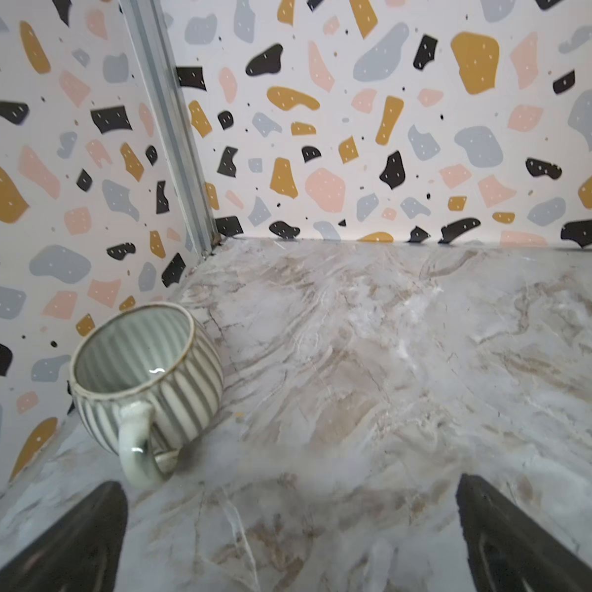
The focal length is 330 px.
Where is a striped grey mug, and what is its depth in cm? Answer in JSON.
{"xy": [157, 408], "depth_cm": 20.5}
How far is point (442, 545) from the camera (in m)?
0.189
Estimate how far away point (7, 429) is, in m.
0.294
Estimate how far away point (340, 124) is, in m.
0.417
